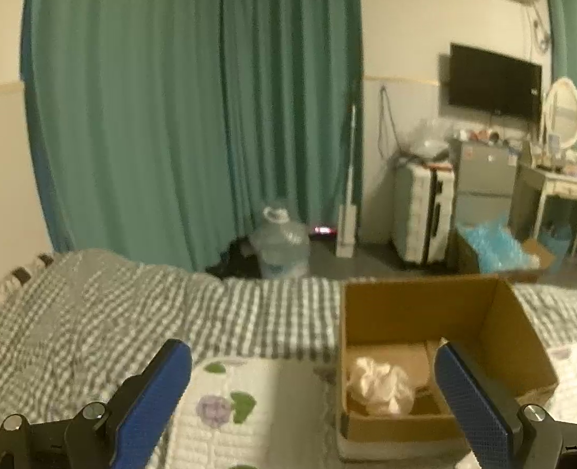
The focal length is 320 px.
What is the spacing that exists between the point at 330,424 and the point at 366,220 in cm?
199.7

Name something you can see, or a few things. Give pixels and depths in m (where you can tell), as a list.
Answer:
- dressing table (570, 197): 1.461 m
- water jug (279, 242)
- suitcase (421, 213): 1.723 m
- grey checked cover (77, 312): 0.508 m
- floral quilt (261, 428): 0.322 m
- crumpled pale cloth (379, 386): 0.322 m

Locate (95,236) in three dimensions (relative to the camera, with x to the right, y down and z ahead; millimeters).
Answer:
(-669, -4, 982)

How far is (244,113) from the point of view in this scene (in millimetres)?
2095

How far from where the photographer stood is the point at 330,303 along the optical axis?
0.524 metres

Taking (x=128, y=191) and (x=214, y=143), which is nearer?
(x=128, y=191)

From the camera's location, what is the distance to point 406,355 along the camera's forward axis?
398 millimetres

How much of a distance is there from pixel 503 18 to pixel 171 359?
257.8cm

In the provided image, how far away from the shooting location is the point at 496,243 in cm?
137.2

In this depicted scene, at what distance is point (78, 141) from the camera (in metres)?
0.863

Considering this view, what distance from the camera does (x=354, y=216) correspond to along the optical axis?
2.133 meters

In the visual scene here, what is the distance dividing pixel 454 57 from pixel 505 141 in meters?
0.628

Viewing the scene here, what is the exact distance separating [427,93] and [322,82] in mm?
696

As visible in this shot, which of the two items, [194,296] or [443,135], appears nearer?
[194,296]

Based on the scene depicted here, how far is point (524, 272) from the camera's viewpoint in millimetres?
1272

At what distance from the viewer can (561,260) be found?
1.609m

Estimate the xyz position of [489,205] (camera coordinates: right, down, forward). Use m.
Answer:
(1.185, -0.192, 1.653)

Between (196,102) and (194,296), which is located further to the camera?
(196,102)
